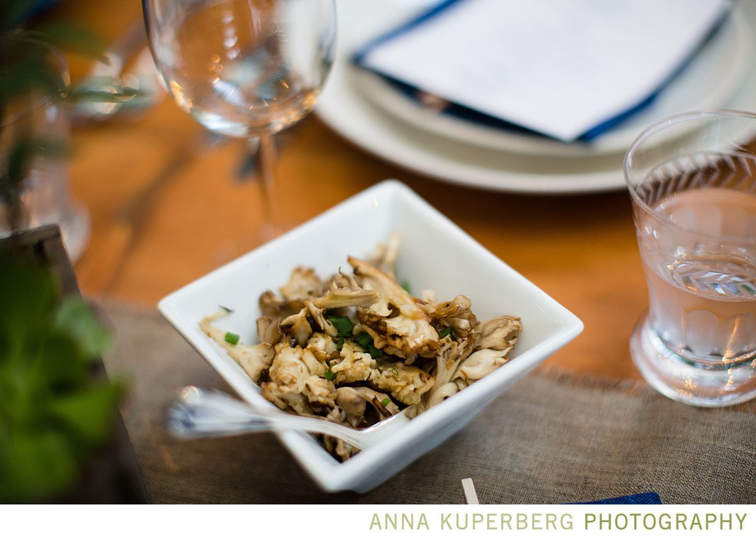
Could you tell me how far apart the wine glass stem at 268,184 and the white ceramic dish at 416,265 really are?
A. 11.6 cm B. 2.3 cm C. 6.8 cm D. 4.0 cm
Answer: A. 11.6 cm
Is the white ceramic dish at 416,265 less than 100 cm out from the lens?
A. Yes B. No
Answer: A. Yes
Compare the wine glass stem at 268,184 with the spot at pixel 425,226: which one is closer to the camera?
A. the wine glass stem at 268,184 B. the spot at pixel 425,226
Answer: B. the spot at pixel 425,226
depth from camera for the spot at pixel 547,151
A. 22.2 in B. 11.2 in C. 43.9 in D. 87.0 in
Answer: A. 22.2 in
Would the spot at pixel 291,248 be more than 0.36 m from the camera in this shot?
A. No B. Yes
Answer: B. Yes
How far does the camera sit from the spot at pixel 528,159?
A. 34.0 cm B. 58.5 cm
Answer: B. 58.5 cm
